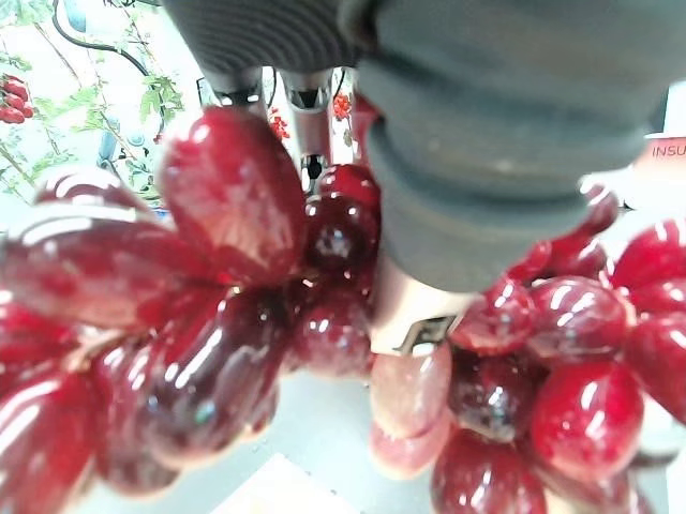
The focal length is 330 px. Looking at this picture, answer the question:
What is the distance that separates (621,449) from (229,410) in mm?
80

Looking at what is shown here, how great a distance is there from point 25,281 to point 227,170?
0.151 feet

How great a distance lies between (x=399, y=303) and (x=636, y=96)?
5.1cm

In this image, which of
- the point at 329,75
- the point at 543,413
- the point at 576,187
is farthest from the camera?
the point at 329,75

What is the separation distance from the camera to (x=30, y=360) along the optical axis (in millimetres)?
75

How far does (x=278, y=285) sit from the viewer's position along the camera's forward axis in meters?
0.09

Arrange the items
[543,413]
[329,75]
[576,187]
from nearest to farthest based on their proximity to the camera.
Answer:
[576,187] → [543,413] → [329,75]

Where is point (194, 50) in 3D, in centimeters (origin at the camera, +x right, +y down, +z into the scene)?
(-3.4, -4.9, 7.3)

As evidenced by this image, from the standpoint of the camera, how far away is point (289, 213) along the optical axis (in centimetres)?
7.8

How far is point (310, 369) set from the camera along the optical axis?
8.8 cm

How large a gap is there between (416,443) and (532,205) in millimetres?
70

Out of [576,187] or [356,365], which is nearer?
[576,187]

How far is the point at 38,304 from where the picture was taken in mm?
70

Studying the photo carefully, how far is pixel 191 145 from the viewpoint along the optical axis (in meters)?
0.07

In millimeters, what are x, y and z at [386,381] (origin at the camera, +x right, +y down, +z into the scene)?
(9, 27, 84)

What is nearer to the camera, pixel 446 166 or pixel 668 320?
pixel 446 166

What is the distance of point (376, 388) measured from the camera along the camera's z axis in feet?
0.29

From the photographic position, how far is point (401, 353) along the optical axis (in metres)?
0.07

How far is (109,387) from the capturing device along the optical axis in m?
0.07

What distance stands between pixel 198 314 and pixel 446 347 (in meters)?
0.06

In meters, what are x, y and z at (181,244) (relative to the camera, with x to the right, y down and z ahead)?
(-0.040, -0.007, 0.079)

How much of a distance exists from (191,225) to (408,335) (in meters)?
0.06

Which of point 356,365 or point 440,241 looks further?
point 356,365
